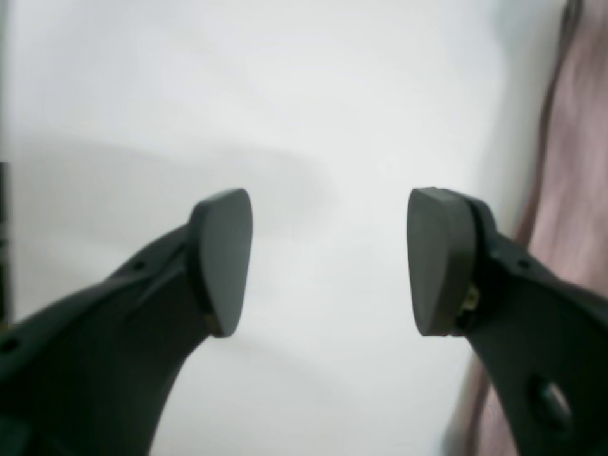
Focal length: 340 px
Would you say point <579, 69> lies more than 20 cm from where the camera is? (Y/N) N.
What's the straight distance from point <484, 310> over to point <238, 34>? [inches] Around 6.4 in.
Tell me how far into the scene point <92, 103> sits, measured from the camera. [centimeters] Around 19.9 cm.
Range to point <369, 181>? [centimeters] Around 15.9 cm.
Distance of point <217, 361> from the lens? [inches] Around 7.9 in.
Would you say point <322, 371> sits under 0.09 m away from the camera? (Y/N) N.
